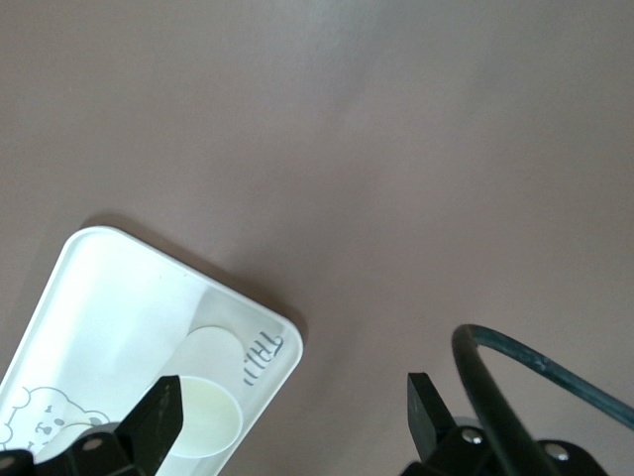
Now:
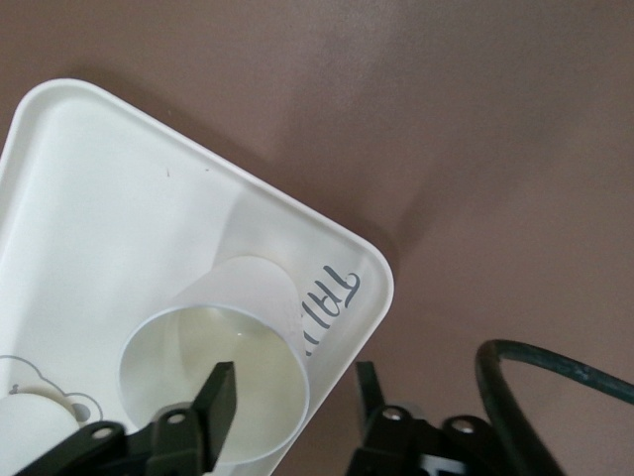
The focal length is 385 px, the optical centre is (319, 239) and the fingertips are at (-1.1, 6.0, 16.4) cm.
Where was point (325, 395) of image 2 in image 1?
[260, 412]
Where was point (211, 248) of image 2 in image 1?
[187, 322]
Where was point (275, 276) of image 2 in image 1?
[228, 341]
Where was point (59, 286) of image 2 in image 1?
[86, 345]
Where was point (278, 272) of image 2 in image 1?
[230, 336]
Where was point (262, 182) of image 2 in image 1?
[219, 285]
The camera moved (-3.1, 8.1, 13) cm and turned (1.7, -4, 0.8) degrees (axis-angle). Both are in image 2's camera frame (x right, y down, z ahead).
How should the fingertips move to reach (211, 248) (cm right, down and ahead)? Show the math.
Match in image 1: (187, 322)
Lens distortion: small
Without the rotation = (187, 322) rotated by (-1.7, 4, -0.8) degrees = (217, 334)
Disparity in y = 334 - 248 = 86 px
Pixels from centre = 334 - 239 = 95 px
Depth = (focal length · move down - pixels from centre · move ahead) / disparity = (385 · 8.1 - 95 · 13) / 86 = (3118.5 - 1235) / 86 = 1883.5 / 86 = 21.9 cm
Right of the camera = (x - centre x) · depth / focal length = (211 - 319) · 21.9 / 385 = -6.1 cm
Down from the camera = (y - centre y) · depth / focal length = (248 - 239) · 21.9 / 385 = 0.5 cm
From the fingertips = (right, down, depth) - fingertips = (-6.1, 0.5, 21.9) - (-1.1, 6.0, 16.4) = (-5.0, -5.5, 5.5) cm
Would closing now pinch that exact spot? no
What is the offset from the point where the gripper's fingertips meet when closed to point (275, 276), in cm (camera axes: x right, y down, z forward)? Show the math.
Match in image 1: (228, 341)
Lens distortion: small
Without the rotation = (228, 341) rotated by (-1.7, 4, -0.8) degrees = (257, 353)
Disparity in y = 353 - 276 = 77 px
Pixels from centre = 353 - 239 = 114 px
Depth = (focal length · move down - pixels from centre · move ahead) / disparity = (385 · 8.1 - 114 · 13) / 77 = (3118.5 - 1482) / 77 = 1636.5 / 77 = 21.3 cm
Right of the camera = (x - centre x) · depth / focal length = (275 - 319) · 21.3 / 385 = -2.4 cm
Down from the camera = (y - centre y) · depth / focal length = (276 - 239) · 21.3 / 385 = 2.0 cm
From the fingertips = (right, down, depth) - fingertips = (-2.4, 2.0, 21.3) - (-1.1, 6.0, 16.4) = (-1.3, -4.0, 4.9) cm
Would closing now pinch that exact spot? no
